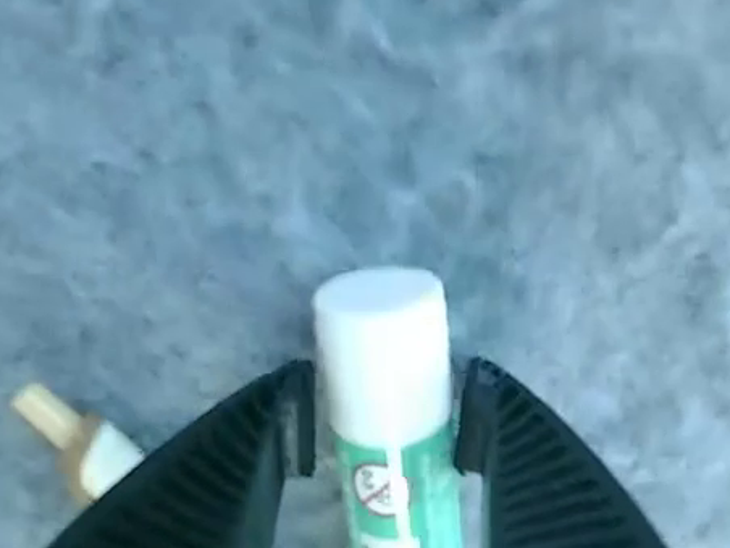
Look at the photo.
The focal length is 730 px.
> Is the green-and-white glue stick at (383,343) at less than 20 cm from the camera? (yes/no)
Yes.
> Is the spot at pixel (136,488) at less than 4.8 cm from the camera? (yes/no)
No.
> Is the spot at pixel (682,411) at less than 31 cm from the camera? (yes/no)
Yes.
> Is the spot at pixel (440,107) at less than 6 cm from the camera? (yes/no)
No.
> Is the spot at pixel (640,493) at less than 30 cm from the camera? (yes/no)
Yes.
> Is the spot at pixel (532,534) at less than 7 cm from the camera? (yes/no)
No.
